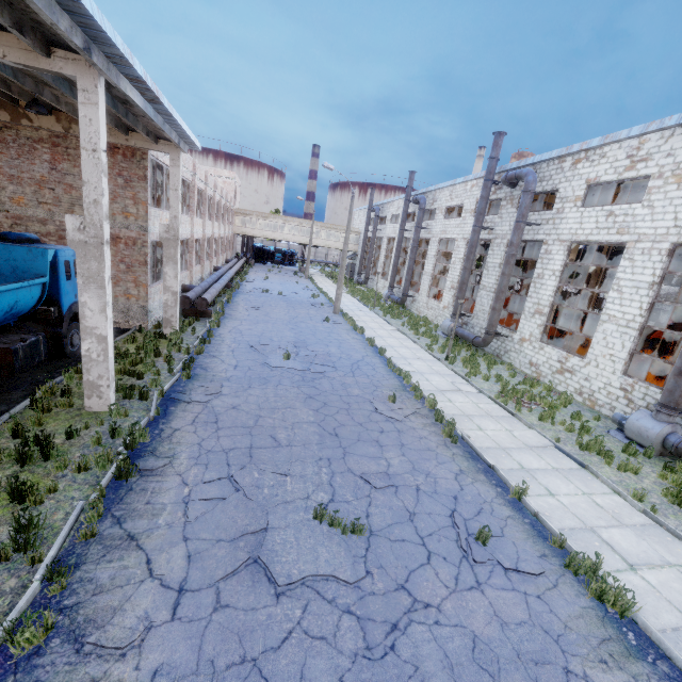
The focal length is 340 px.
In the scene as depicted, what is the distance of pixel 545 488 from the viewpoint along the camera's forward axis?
339 inches

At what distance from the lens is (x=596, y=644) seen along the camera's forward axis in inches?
200

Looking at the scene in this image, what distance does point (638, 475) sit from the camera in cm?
988

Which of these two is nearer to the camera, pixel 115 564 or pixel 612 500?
pixel 115 564

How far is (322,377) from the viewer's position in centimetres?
1351

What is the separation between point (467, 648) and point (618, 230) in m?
16.3

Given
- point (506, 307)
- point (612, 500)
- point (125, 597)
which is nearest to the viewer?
point (125, 597)

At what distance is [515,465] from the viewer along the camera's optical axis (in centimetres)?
946

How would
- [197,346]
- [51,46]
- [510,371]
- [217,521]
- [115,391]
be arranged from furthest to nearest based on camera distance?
1. [510,371]
2. [197,346]
3. [115,391]
4. [51,46]
5. [217,521]

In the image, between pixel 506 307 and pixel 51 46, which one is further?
pixel 506 307

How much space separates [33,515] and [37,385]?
18.4ft

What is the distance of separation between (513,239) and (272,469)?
17519mm

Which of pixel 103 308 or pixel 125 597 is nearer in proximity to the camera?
pixel 125 597

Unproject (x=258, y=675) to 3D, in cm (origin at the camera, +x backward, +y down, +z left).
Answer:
(-413, 405, 100)

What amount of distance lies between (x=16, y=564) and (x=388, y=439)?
25.5ft

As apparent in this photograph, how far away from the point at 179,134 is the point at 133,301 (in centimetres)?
745

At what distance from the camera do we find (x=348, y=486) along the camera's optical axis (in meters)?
7.62

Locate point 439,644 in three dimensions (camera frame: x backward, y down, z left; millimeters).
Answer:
(-4766, 4237, -1378)

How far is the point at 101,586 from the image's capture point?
4.84 metres

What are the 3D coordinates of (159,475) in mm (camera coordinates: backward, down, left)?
(-7078, 2798, 3771)

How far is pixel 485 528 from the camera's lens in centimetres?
656

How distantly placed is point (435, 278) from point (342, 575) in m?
28.4

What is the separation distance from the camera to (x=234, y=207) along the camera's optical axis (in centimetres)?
4994
